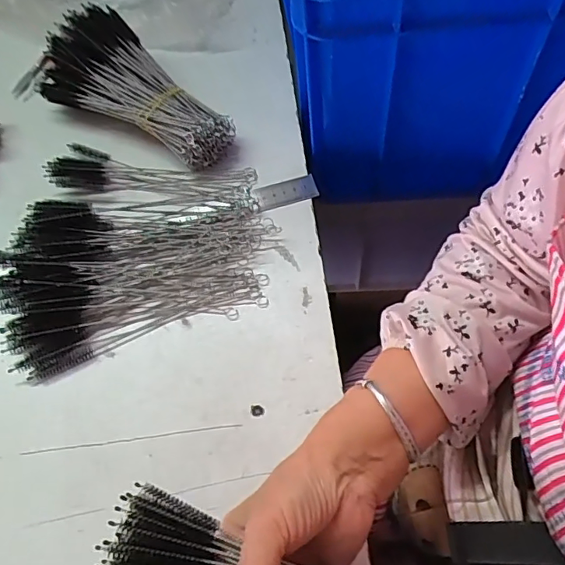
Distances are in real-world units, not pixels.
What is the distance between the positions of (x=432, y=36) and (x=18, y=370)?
0.41 meters

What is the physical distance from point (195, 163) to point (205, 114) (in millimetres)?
47

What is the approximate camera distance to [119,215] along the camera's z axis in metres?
0.46

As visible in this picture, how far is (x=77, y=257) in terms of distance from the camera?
430mm

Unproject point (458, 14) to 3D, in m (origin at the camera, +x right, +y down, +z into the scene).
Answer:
(0.126, -0.192, 0.362)

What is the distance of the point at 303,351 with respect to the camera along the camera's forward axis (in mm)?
400

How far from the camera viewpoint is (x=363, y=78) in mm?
423

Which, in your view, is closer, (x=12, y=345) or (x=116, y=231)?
(x=12, y=345)

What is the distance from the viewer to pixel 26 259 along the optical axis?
1.367ft

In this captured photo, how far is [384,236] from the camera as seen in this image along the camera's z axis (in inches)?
25.71

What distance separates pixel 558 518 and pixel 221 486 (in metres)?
0.21

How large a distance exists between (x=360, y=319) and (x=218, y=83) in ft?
2.19

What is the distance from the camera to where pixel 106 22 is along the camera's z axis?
0.49 meters

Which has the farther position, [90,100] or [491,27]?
[90,100]

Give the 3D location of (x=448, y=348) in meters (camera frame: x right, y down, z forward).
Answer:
(0.102, 0.040, 0.310)

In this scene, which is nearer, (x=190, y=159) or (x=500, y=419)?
(x=500, y=419)

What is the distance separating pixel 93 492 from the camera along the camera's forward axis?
0.36 m

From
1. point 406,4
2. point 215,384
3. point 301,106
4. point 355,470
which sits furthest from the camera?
point 301,106

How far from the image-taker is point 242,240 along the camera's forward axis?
442mm

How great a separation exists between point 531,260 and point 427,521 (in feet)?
0.67

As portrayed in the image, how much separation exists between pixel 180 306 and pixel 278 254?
95 mm

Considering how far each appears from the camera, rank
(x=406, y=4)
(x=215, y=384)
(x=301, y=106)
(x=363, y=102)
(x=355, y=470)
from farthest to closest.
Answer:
(x=301, y=106)
(x=363, y=102)
(x=215, y=384)
(x=406, y=4)
(x=355, y=470)

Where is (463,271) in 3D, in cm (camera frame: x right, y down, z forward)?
(12.2, -0.8, 34.1)
